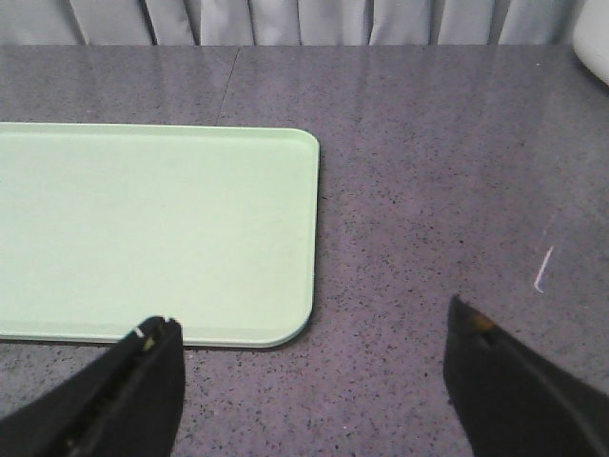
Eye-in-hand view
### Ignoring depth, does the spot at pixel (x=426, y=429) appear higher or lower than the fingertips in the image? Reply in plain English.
The spot at pixel (x=426, y=429) is lower in the image.

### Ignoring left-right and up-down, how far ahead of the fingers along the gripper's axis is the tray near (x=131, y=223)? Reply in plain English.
10.9 inches more.

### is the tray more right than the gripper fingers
no

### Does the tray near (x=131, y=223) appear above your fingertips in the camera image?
Yes.

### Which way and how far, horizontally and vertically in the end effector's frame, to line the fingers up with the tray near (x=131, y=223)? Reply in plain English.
Move the gripper 5.9 inches left and 3.0 inches down.

